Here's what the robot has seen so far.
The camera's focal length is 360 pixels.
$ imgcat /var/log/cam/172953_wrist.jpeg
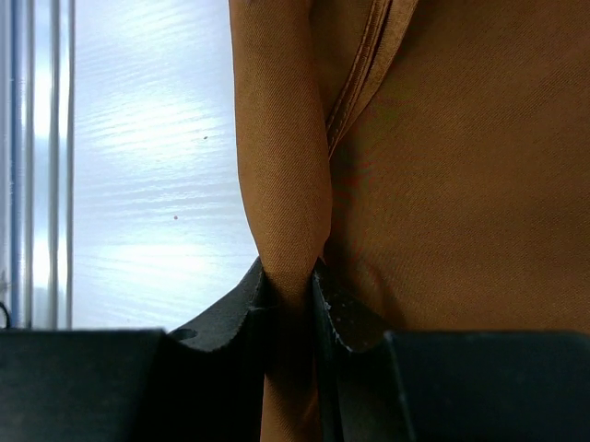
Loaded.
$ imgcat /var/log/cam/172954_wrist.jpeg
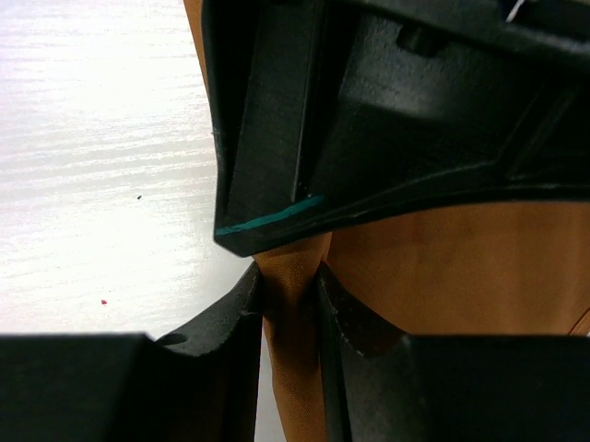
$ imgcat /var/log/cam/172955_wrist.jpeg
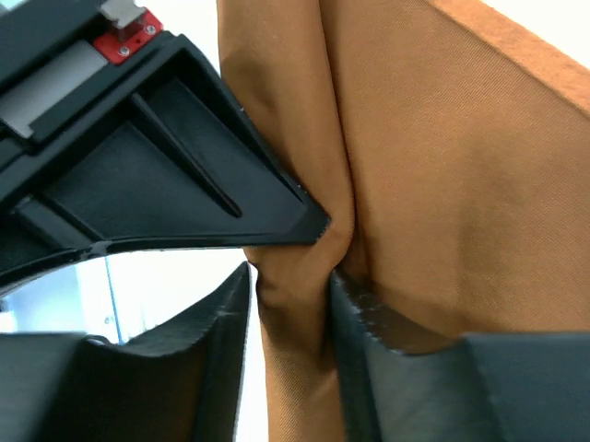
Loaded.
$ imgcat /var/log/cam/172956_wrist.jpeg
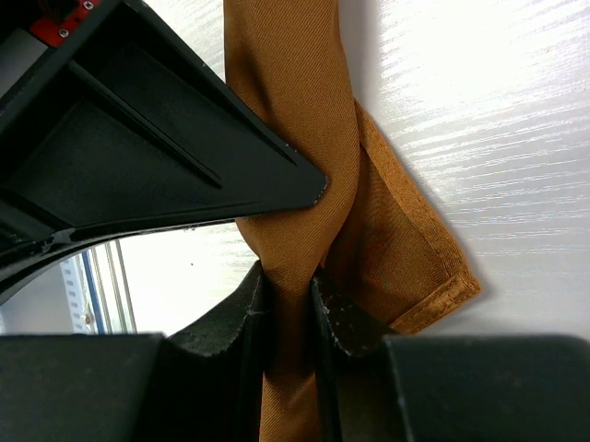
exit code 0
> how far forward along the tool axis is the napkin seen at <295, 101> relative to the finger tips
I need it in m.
0.029 meters
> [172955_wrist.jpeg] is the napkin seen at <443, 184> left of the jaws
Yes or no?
no
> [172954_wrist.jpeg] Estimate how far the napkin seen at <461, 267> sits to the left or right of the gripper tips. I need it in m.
right by 0.080 meters
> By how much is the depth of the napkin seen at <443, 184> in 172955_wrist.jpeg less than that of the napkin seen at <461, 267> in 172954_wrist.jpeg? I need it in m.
0.047 meters
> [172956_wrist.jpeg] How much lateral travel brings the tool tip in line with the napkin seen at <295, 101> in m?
right by 0.003 meters
